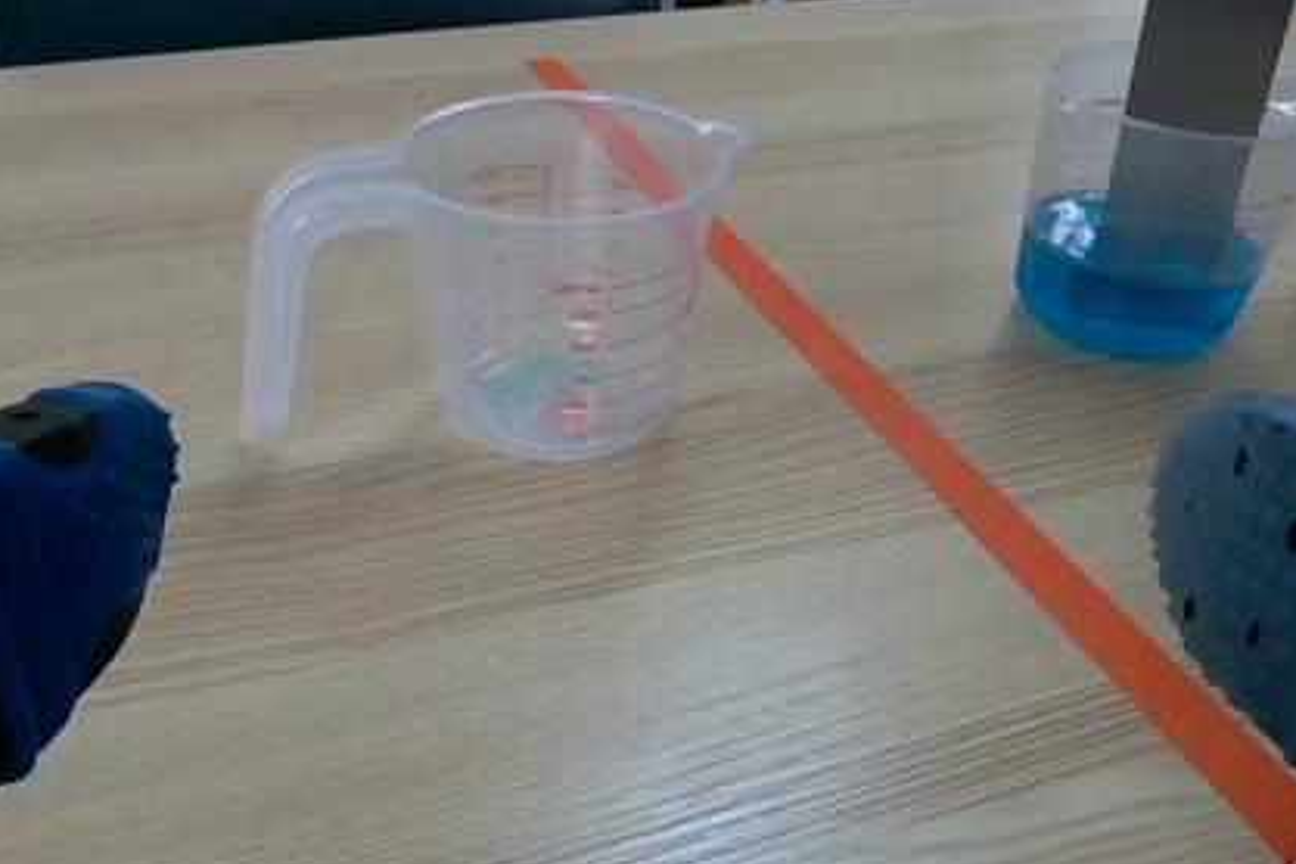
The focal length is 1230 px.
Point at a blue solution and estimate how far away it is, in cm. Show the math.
Position in the image: (1135, 306)
Edges: (1020, 251), (1238, 311)
Span in the image = sqrt((1238 - 1020)^2 + (311 - 251)^2) = 226 px
Physical span: about 7.3 cm
Depth = focal length * physical span / span in the image = 1230 * 7.3 / 226 = 39.7 cm
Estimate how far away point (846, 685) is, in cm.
29.4
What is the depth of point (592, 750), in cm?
27.7
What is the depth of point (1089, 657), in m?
0.305
